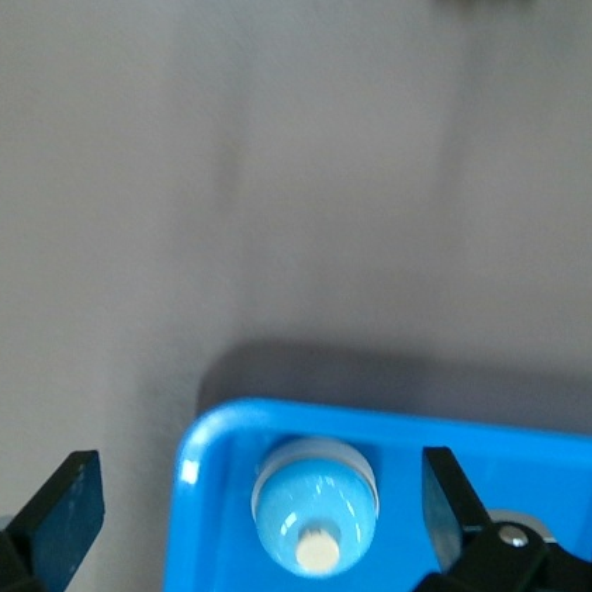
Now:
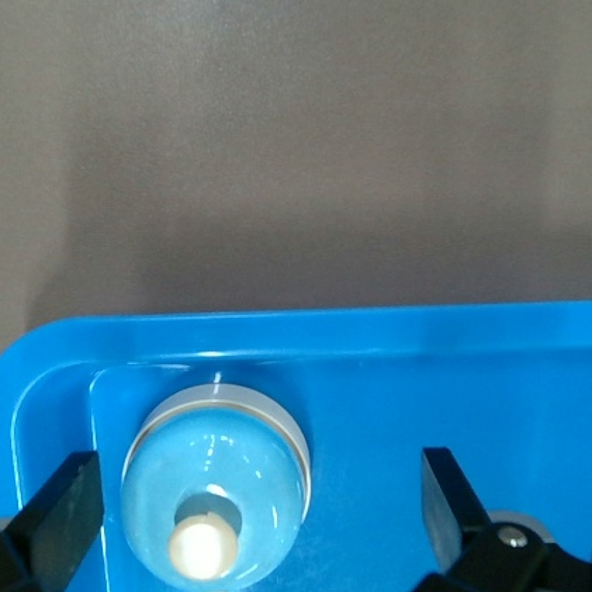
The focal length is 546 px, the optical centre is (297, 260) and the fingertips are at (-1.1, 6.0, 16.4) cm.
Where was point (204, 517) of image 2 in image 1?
[318, 533]
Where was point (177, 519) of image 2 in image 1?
[301, 532]
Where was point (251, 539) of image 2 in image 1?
[344, 547]
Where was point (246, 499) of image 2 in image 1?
[345, 524]
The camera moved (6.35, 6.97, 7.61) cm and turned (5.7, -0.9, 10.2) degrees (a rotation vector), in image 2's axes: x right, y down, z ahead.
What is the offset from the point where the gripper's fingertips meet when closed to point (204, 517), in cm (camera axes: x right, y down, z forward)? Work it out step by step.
In image 1: (318, 533)
Lens distortion: small
With the camera's turn undone = (318, 533) rotated by (-5.7, 0.9, -10.2) degrees = (384, 595)
Parallax in x = 384 - 204 = 180 px
Pixels from centre = 384 - 297 = 87 px
Depth = (focal length × move right - pixels from centre × move ahead) / parallax = (546 × 6.35 - 87 × 7.61) / 180 = (3467.1 - 662.07) / 180 = 2805.03 / 180 = 15.6 cm
Right of the camera = (x - centre x) × depth / focal length = (204 - 297) × 15.6 / 546 = -2.7 cm
Down from the camera = (y - centre y) × depth / focal length = (517 - 260) × 15.6 / 546 = 7.3 cm
From the fingertips = (right, down, depth) - fingertips = (-2.7, 7.3, 15.6) - (-1.1, 6.0, 16.4) = (-1.6, 1.3, -0.8) cm
Between the fingers? maybe
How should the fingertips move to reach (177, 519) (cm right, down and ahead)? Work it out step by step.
In image 1: (301, 532)
Lens distortion: small
With the camera's turn undone = (301, 532) rotated by (-5.7, 0.9, -10.2) degrees = (366, 597)
Parallax in x = 366 - 177 = 189 px
Pixels from centre = 366 - 297 = 69 px
Depth = (focal length × move right - pixels from centre × move ahead) / parallax = (546 × 6.35 - 69 × 7.61) / 189 = (3467.1 - 525.09) / 189 = 2942.01 / 189 = 15.6 cm
Right of the camera = (x - centre x) × depth / focal length = (177 - 297) × 15.6 / 546 = -3.4 cm
Down from the camera = (y - centre y) × depth / focal length = (519 - 260) × 15.6 / 546 = 7.4 cm
From the fingertips = (right, down, depth) - fingertips = (-3.4, 7.4, 15.6) - (-1.1, 6.0, 16.4) = (-2.3, 1.4, -0.8) cm
Between the fingers? maybe
